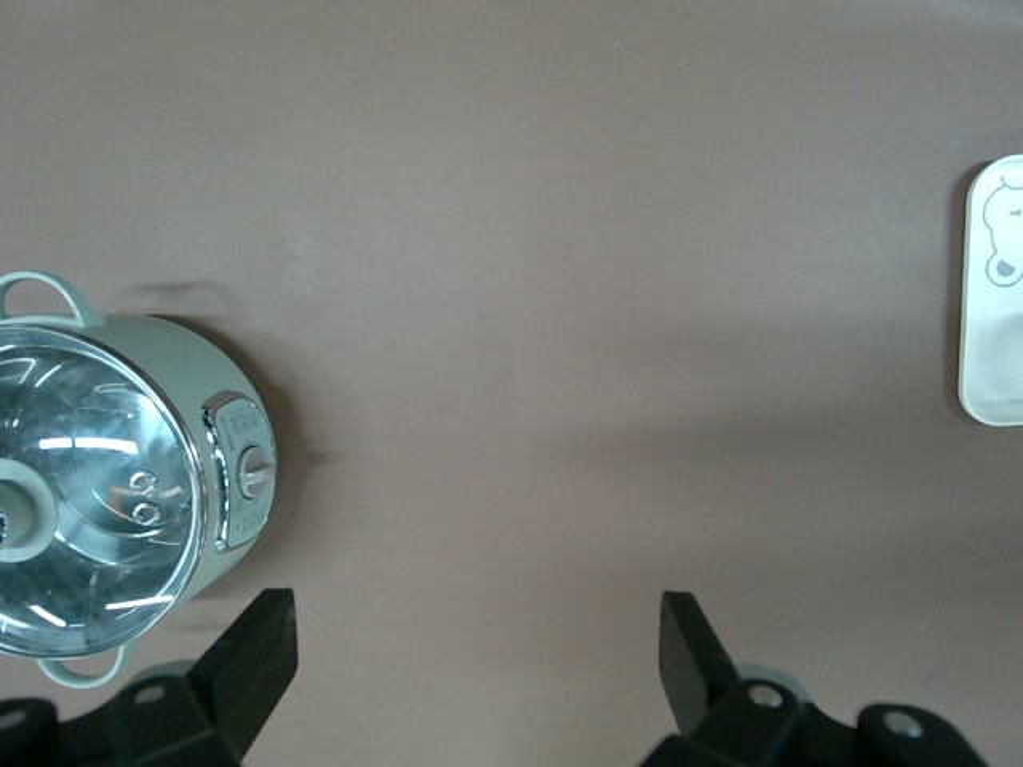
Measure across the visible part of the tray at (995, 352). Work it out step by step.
Actual span ≈ 21.8 cm
Opposite edges: (990, 163), (990, 425)
Span in the image = 425 - 163 = 262 px
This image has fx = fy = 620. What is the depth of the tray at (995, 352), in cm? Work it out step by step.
Distance from the camera = focal length · actual span / span in the image = 620 · 21.8 / 262 = 51.6 cm
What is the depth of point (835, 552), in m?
0.555
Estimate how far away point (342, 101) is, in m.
0.519
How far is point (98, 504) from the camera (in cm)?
48.4
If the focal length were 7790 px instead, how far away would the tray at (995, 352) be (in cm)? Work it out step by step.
Distance from the camera = focal length · actual span / span in the image = 7790 · 21.8 / 262 = 648.2 cm
